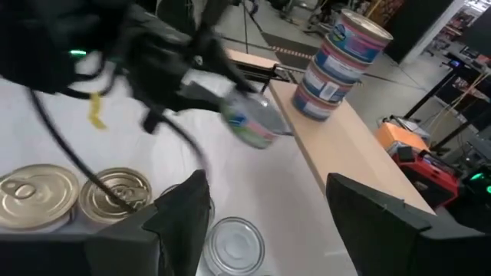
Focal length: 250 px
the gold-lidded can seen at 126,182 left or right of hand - Left
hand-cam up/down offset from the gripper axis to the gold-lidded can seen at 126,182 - 12.3cm down
